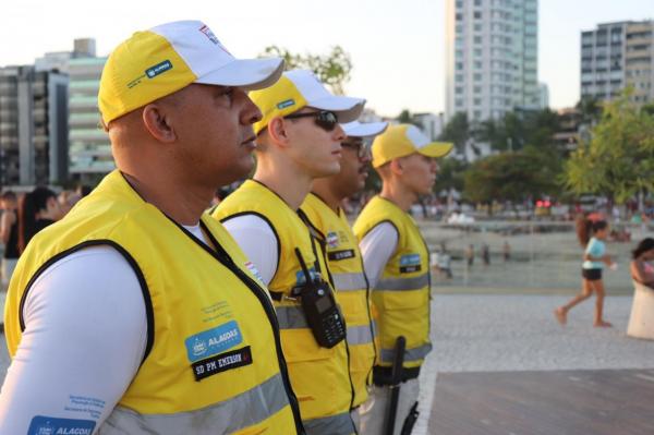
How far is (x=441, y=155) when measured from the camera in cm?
598

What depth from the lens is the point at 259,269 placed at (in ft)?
10.1

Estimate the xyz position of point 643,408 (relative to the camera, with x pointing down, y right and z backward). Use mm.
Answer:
(1610, 2672, -7539)

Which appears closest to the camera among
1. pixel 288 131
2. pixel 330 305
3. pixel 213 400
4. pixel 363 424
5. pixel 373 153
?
pixel 213 400

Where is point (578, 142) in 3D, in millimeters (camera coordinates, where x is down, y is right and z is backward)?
(-3741, 12497, -44438)

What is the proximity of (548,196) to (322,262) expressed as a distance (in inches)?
3112

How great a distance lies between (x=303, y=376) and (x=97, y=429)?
1454 millimetres

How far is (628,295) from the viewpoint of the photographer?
1644 cm

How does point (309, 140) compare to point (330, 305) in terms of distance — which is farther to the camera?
point (309, 140)

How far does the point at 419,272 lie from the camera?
199 inches

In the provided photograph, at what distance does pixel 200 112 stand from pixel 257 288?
434mm

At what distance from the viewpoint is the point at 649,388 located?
8320 millimetres

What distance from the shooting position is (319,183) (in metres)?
4.38

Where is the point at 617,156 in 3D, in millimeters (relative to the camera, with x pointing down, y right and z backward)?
(-2573, 12244, -37656)

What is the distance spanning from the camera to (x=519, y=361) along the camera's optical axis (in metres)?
9.84

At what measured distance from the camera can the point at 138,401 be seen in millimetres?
1795

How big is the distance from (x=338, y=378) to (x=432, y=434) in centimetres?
383

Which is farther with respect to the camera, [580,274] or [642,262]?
[580,274]

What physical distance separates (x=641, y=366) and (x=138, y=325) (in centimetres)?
870

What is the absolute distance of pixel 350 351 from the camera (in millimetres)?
3711

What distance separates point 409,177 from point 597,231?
8.44 m

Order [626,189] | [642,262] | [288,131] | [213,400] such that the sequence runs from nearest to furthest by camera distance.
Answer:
1. [213,400]
2. [288,131]
3. [642,262]
4. [626,189]

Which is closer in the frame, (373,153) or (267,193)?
(267,193)
